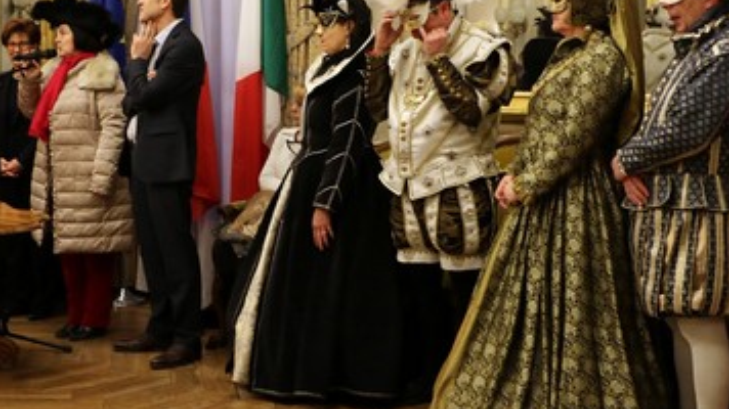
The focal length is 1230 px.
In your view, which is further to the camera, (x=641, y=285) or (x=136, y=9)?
(x=136, y=9)

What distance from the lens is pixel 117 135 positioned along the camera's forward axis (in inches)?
195

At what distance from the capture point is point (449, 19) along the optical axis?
394 centimetres

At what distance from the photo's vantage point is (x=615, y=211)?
361 centimetres

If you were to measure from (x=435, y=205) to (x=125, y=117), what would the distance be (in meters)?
1.60

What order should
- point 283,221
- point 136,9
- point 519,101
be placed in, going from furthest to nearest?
1. point 136,9
2. point 519,101
3. point 283,221

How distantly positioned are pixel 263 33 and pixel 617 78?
2.43 m

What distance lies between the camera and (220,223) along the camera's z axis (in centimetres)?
568

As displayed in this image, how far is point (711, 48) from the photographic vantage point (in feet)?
10.9

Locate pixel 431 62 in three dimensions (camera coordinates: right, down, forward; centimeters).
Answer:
(21, -45, 384)

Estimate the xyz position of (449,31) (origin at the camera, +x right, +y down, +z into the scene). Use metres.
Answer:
(0.27, -0.55, 3.94)

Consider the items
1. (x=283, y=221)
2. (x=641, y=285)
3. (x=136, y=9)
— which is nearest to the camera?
(x=641, y=285)

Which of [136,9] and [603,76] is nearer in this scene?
[603,76]

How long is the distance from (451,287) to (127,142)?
154cm

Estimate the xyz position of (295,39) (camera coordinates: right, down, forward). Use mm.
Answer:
(-309, -744, 5512)

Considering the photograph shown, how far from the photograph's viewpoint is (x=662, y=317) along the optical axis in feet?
11.4

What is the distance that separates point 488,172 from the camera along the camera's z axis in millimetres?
3930

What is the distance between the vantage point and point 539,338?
3.57 metres

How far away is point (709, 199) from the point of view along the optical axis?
335 centimetres

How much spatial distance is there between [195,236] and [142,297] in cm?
54

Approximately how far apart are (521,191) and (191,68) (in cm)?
167

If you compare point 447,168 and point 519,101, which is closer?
point 447,168

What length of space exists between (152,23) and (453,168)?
5.10ft
